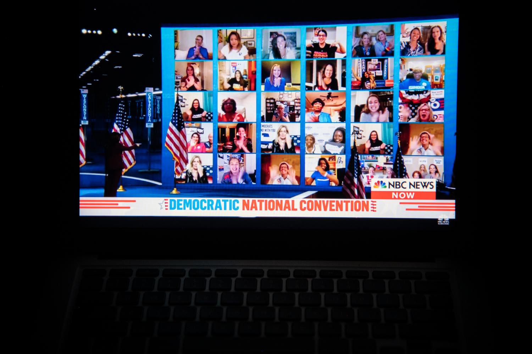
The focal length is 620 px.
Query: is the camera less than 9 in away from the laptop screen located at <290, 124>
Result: No
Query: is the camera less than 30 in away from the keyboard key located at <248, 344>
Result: Yes
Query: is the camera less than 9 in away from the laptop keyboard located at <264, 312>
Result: No
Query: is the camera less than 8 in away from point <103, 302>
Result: No
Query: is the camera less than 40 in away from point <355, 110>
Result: Yes
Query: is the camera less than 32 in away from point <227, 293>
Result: Yes
